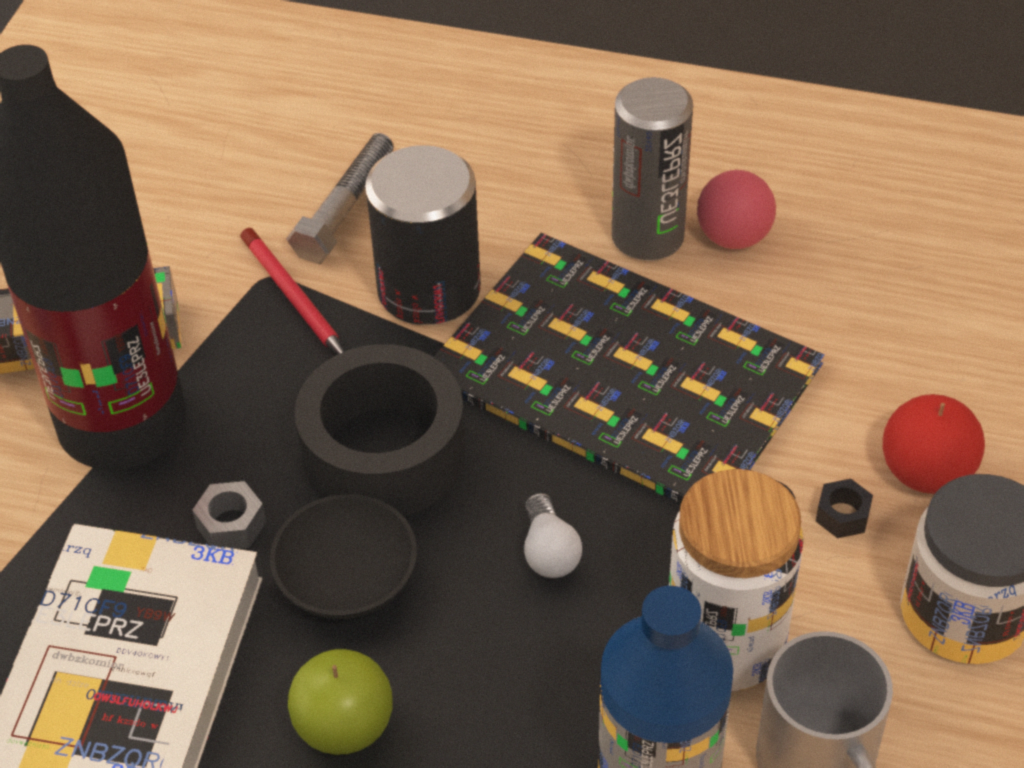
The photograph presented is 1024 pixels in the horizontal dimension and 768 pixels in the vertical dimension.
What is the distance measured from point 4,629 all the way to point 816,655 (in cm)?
49.7

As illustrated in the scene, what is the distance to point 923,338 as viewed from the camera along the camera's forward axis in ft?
4.302

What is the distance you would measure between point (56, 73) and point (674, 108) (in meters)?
0.537

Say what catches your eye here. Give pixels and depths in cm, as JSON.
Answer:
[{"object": "jar", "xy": [969, 571], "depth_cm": 107.3}]

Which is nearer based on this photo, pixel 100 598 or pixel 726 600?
pixel 726 600

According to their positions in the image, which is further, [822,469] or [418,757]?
[822,469]

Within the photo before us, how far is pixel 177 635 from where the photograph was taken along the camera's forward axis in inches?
44.56

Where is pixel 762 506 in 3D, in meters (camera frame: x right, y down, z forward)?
(0.140, 0.068, 1.055)

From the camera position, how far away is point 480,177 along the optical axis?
142.5 centimetres

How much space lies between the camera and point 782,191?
1408 mm

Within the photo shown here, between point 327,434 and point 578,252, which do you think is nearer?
point 327,434

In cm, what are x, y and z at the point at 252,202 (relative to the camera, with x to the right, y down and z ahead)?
(-19.4, -13.6, 141.3)

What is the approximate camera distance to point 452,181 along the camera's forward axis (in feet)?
4.147

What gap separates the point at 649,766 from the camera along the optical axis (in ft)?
3.316

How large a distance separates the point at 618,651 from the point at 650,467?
259 millimetres

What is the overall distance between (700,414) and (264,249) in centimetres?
34.3

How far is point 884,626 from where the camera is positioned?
1160mm

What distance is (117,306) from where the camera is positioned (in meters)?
1.145
